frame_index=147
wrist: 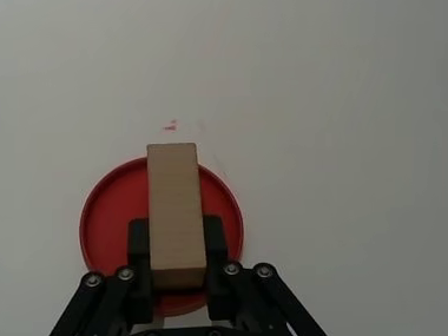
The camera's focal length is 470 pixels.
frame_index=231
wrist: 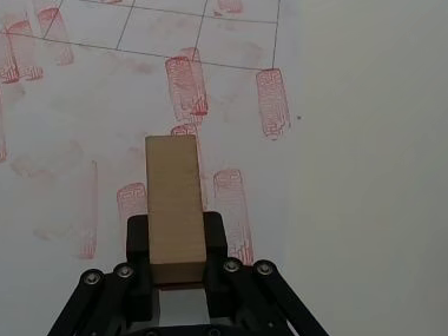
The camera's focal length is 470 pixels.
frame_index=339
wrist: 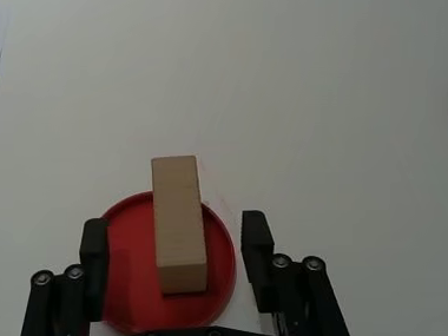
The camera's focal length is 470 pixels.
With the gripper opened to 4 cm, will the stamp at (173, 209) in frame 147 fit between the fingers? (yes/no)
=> yes
